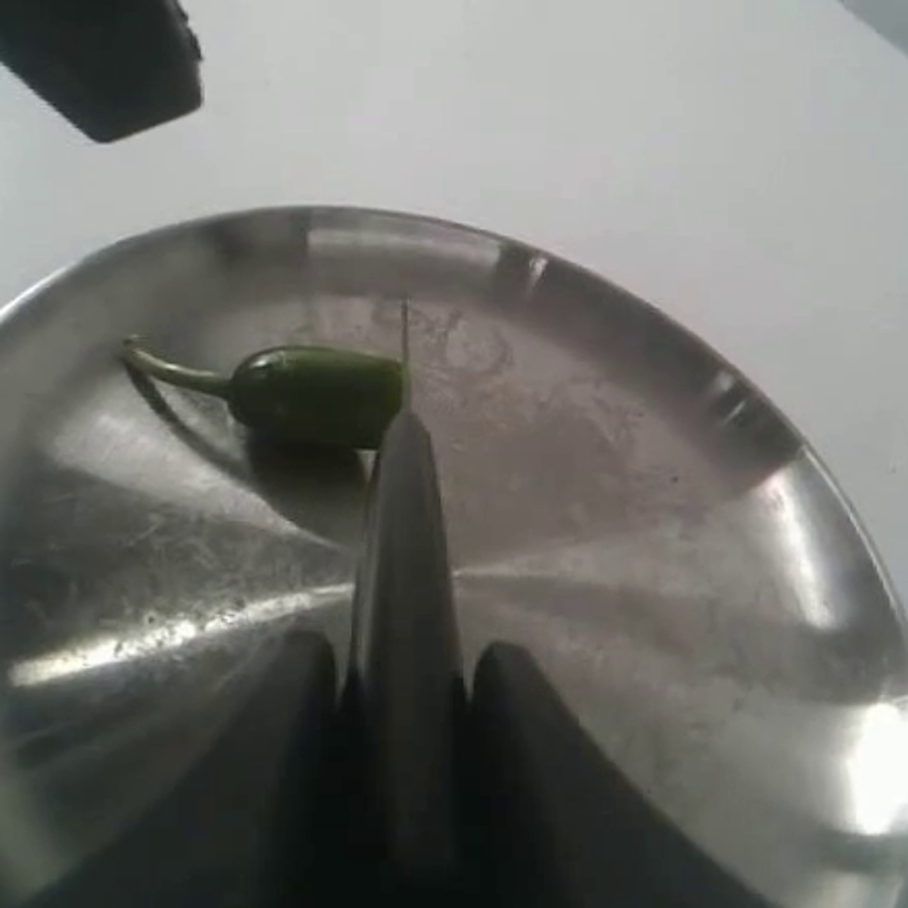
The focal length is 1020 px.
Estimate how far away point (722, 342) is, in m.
0.361
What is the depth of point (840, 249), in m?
0.420
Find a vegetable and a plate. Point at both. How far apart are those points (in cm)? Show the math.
Vegetable: pixel (300, 394), depth ~ 26.4 cm
Plate: pixel (85, 549), depth ~ 24.5 cm
Difference in the image plane ~ 6.2 cm
Depth difference = 26.4 - 24.5 = 1.9 cm
Distance = sqrt(difference in the image plane**2 + depth difference**2) = sqrt(6.2**2 + 1.9**2) = 6.5 cm
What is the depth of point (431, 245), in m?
0.326
